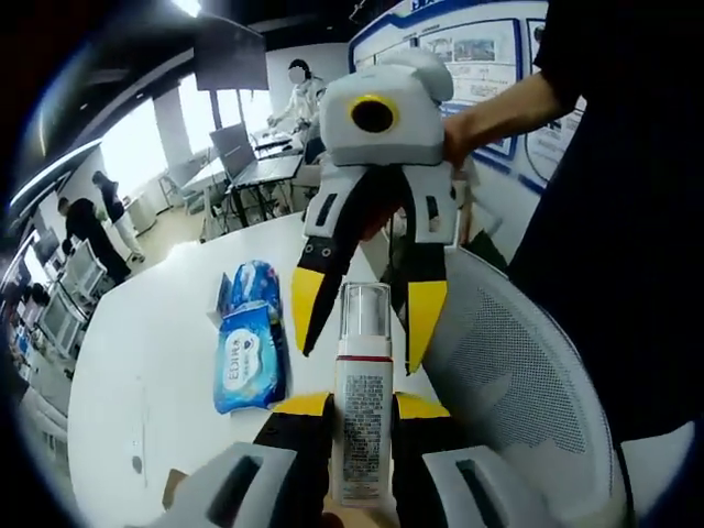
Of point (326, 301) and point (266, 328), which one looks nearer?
point (326, 301)

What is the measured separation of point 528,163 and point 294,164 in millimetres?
1229

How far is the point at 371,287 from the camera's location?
0.422 ft

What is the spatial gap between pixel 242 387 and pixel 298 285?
256mm

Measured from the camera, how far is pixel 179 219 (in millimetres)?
2606

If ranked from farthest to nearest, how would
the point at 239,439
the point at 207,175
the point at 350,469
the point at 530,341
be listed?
the point at 207,175
the point at 239,439
the point at 530,341
the point at 350,469

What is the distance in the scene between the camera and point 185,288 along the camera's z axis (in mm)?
501

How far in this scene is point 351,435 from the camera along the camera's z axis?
0.284 feet

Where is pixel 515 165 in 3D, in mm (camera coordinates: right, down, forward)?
(894, -710, 1004)

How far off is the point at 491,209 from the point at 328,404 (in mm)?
1472

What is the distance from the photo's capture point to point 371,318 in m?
0.119

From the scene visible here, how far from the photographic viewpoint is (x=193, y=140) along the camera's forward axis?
257.1 centimetres

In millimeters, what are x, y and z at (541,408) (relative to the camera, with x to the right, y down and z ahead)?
(220, 150, 191)

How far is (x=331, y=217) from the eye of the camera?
133 mm

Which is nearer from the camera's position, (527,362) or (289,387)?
(527,362)

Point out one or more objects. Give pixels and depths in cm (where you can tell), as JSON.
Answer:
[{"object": "clear bottle", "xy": [362, 396]}, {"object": "white table", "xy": [143, 363]}, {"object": "blue wipes pack", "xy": [252, 341], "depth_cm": 33.5}]

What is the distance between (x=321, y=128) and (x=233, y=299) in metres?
0.386

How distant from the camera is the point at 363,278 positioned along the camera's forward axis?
47.4 cm
